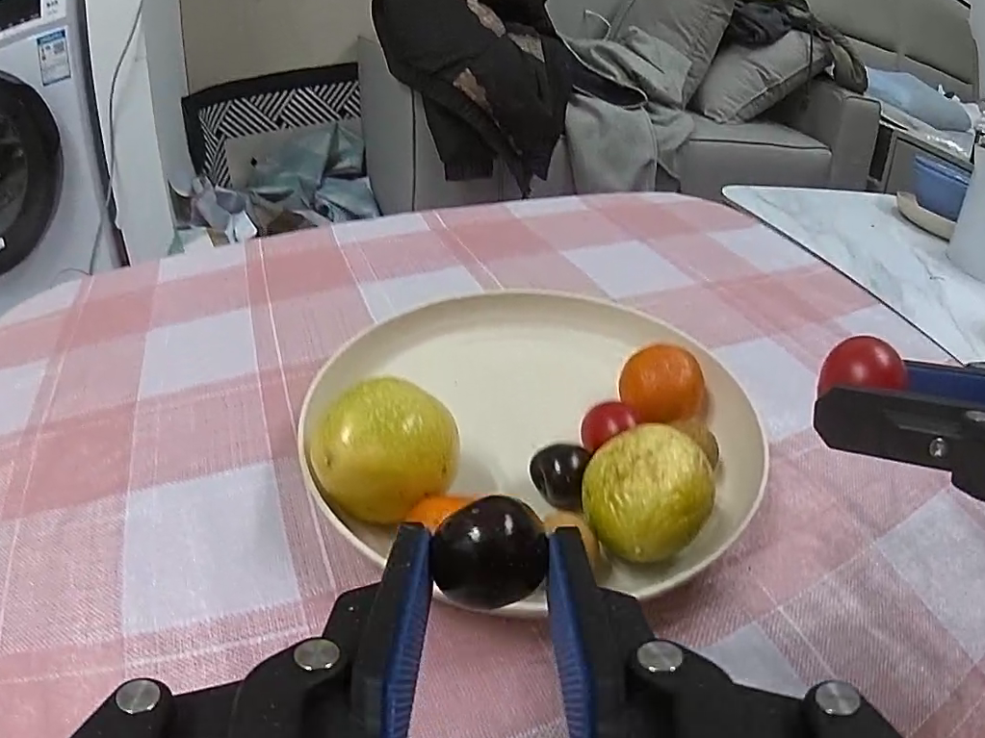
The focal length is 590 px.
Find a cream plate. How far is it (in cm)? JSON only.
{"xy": [505, 354], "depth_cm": 34.4}
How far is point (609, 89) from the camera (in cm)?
136.0
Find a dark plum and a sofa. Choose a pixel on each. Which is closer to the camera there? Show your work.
Dark plum: at (488, 551), depth ≈ 12.5 cm
Sofa: at (749, 158), depth ≈ 150.8 cm
Depths: 12.5 < 150.8
Closer to the camera: dark plum
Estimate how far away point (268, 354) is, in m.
0.353
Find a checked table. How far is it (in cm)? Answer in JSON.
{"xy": [120, 402], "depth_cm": 31.0}
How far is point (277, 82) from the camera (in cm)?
173.7
